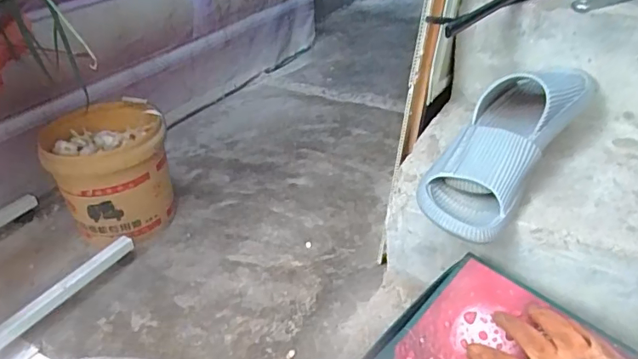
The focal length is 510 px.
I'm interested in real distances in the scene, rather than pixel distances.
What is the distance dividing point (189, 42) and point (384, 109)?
606mm

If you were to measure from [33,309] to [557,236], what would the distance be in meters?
0.87

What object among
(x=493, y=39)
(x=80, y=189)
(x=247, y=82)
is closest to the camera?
(x=493, y=39)

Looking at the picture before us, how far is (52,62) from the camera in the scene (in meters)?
1.15

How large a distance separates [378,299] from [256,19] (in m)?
1.22

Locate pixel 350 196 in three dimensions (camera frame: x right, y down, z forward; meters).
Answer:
(0.078, 0.042, 1.238)

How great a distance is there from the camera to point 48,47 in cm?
111.2

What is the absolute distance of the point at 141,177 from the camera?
1.05 metres

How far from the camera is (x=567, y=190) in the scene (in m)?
0.61

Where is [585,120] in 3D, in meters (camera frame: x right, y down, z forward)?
(0.375, -0.083, 0.714)

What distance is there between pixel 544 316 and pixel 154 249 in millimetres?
835

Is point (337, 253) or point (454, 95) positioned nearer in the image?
point (454, 95)

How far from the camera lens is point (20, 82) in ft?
3.93

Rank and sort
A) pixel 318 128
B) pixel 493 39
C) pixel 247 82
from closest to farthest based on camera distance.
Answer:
pixel 493 39 → pixel 318 128 → pixel 247 82

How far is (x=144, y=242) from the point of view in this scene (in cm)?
112.7

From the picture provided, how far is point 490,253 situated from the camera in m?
0.63

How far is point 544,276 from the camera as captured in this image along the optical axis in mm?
602

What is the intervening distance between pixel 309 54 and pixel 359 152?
771mm

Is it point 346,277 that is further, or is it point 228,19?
point 228,19

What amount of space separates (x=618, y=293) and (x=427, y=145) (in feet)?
0.98

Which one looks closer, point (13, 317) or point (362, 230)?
point (13, 317)

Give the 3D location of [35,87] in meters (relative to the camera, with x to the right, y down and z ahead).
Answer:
(-0.676, -0.220, 1.211)

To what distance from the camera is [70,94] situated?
3.791ft
